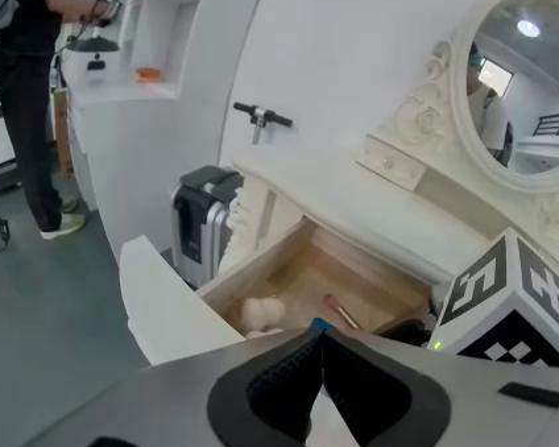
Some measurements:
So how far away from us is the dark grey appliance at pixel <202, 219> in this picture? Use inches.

22.8

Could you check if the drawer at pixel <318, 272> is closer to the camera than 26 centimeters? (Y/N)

N

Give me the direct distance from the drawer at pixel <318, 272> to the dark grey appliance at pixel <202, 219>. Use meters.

0.393

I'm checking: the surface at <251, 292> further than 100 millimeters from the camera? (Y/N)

Y

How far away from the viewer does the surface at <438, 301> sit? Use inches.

4.3

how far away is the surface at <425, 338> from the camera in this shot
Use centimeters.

12.4

